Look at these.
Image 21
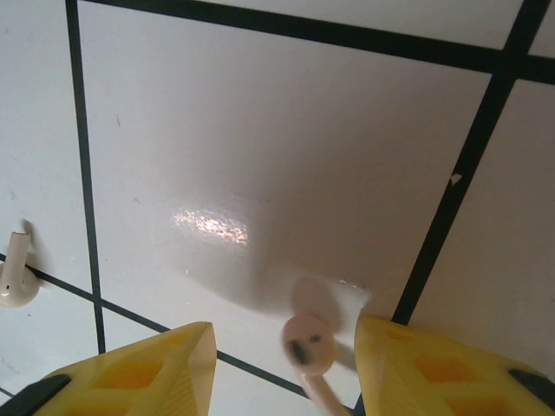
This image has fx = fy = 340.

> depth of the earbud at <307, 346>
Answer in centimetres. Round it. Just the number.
10
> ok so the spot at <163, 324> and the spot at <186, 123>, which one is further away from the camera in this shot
spot at <163, 324>
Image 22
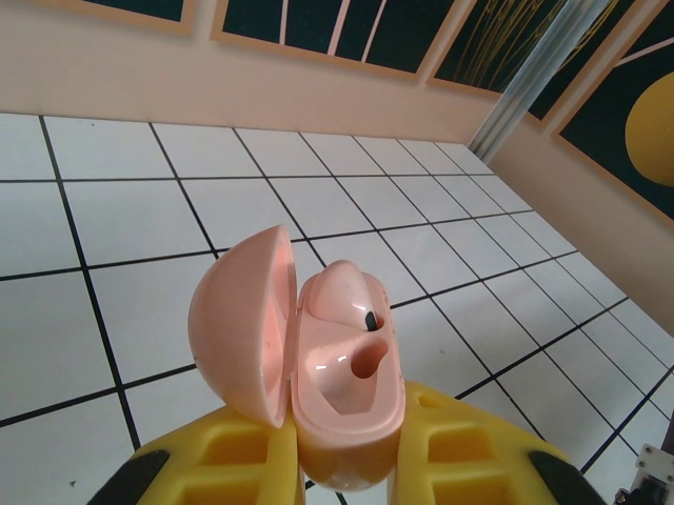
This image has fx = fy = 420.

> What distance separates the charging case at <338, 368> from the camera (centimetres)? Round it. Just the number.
8
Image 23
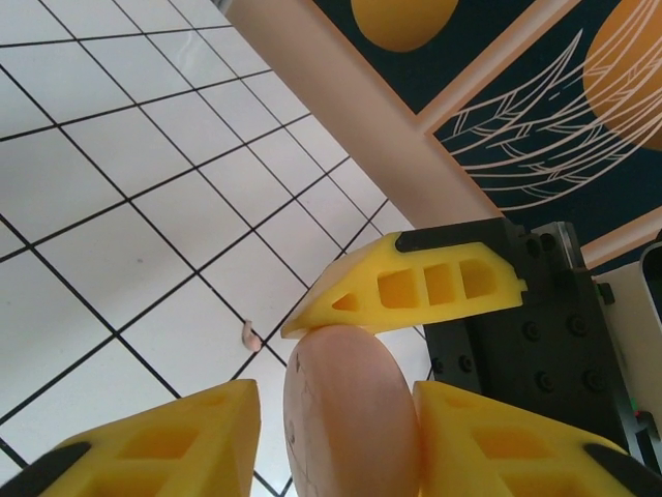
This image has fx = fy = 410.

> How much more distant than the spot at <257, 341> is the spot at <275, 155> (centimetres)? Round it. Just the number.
18
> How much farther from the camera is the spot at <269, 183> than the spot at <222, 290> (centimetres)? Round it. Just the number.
13
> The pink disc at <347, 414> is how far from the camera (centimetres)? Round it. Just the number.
8
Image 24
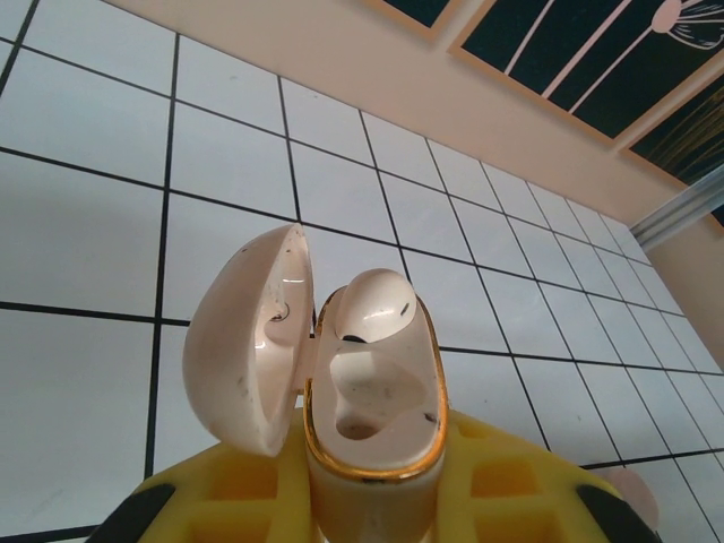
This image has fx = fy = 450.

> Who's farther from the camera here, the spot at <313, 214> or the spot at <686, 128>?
spot at <686, 128>
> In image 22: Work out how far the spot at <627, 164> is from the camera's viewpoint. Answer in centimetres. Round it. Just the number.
67
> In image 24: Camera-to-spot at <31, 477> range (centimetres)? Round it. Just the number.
18
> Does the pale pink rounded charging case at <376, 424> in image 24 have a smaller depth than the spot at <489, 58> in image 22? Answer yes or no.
Yes
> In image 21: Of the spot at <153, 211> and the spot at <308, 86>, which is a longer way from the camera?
spot at <153, 211>
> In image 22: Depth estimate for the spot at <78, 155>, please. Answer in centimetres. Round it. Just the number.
38
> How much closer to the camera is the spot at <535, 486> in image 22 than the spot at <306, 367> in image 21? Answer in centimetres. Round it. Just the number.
4
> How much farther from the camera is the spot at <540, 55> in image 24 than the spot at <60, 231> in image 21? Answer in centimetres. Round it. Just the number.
38
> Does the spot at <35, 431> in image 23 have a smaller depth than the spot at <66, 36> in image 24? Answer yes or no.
Yes
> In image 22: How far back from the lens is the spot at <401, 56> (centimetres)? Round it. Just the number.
58
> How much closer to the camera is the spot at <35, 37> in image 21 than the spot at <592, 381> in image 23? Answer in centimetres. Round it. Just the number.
3
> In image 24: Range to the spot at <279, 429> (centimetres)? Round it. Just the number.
7
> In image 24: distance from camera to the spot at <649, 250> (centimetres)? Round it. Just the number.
84
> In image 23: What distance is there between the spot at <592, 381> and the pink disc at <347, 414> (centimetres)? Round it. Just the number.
8
